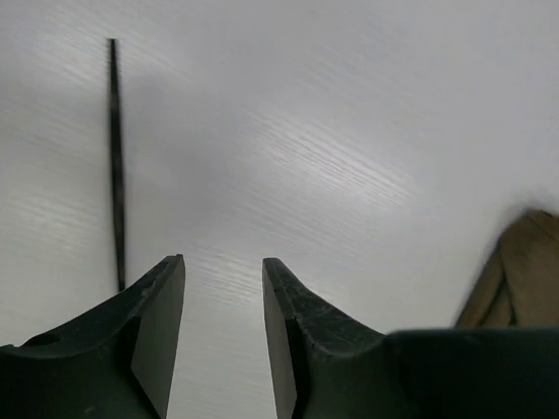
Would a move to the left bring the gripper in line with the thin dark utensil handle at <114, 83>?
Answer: Yes.
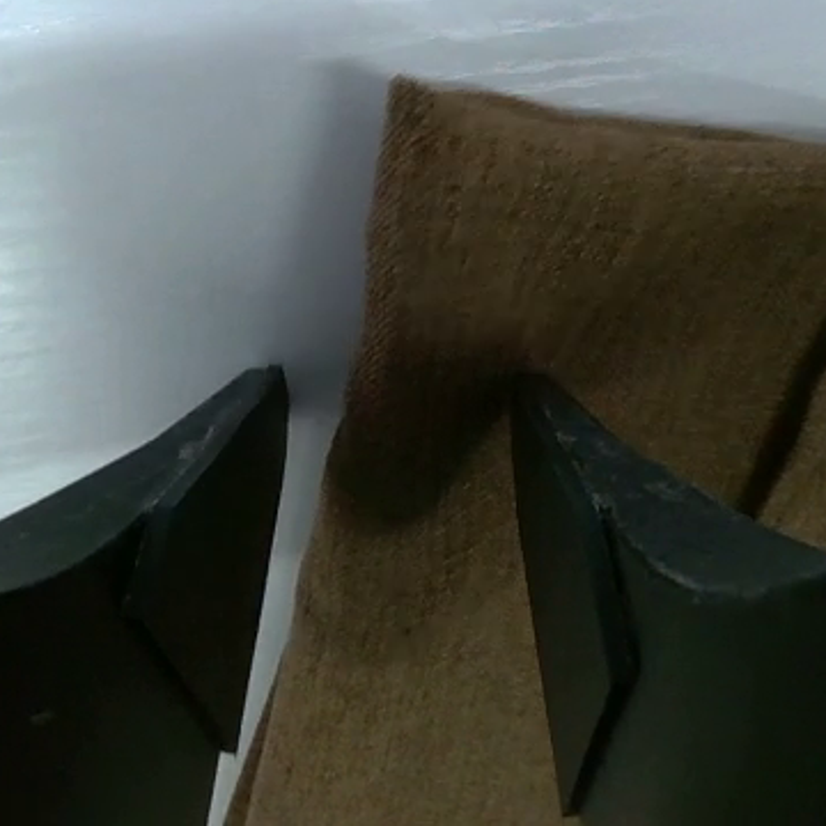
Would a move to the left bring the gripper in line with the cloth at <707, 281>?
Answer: No.
